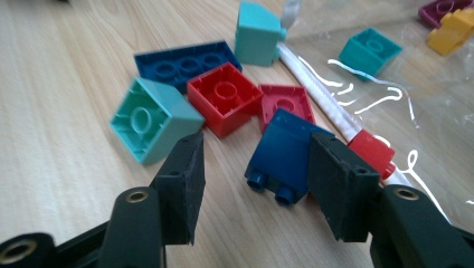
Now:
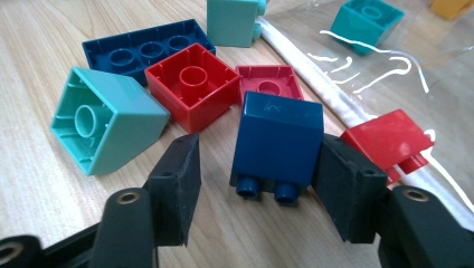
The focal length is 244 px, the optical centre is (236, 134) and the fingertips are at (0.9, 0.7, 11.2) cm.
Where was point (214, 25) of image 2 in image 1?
[241, 46]
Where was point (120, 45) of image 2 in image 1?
[162, 58]
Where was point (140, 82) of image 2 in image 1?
[180, 91]
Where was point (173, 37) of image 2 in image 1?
[207, 55]
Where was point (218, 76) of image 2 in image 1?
[245, 92]
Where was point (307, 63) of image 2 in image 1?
[318, 85]
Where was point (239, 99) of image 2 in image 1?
[261, 112]
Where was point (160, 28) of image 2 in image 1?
[197, 47]
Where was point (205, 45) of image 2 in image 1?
[234, 64]
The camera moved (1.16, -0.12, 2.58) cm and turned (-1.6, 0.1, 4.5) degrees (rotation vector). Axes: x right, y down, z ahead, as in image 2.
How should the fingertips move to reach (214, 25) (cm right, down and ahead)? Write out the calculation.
Same point in image 1: (241, 46)
Lens distortion: small
With the camera's turn undone = (241, 46) rotated by (1.6, -0.1, -4.5) degrees = (233, 38)
Disparity in x = 233 - 214 = 19 px
Pixels from centre = 233 - 236 = -3 px
Depth = (focal length * move right - pixels from centre * move ahead) / disparity = (244 * 1.16 - (-3) * 2.58) / 19 = (283.04 - (-7.74)) / 19 = 290.78 / 19 = 15.3 cm
Right of the camera = (x - centre x) * depth / focal length = (214 - 236) * 15.3 / 244 = -1.4 cm
Down from the camera = (y - centre y) * depth / focal length = (25 - 134) * 15.3 / 244 = -6.8 cm
Offset = (right, down, depth) - fingertips = (-1.4, -6.8, 15.3) - (0.9, 0.7, 11.2) = (-2.3, -7.5, 4.1) cm
Is that point where the fingertips would close? no
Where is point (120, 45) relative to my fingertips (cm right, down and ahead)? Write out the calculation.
Same point in image 1: (162, 58)
Lens distortion: small
With the camera's turn undone = (162, 58) rotated by (1.6, -0.1, -4.5) degrees = (155, 57)
Disparity in x = 155 - 120 = 35 px
Pixels from centre = 155 - 236 = -81 px
Depth = (focal length * move right - pixels from centre * move ahead) / disparity = (244 * 1.16 - (-81) * 2.58) / 35 = (283.04 - (-208.98)) / 35 = 492.02 / 35 = 14.1 cm
Right of the camera = (x - centre x) * depth / focal length = (120 - 236) * 14.1 / 244 = -6.7 cm
Down from the camera = (y - centre y) * depth / focal length = (45 - 134) * 14.1 / 244 = -5.1 cm
Offset = (right, down, depth) - fingertips = (-6.7, -5.1, 14.1) - (0.9, 0.7, 11.2) = (-7.6, -5.8, 2.9) cm
Is that point where the fingertips would close? no
